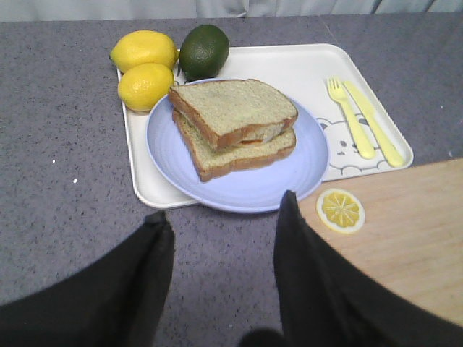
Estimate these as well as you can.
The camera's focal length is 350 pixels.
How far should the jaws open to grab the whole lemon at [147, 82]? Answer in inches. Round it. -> 3 in
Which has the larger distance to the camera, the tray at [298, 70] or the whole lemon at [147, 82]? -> The tray
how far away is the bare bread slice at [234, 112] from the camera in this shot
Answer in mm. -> 404 mm
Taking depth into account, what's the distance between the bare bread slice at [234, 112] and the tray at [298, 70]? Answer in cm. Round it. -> 22 cm
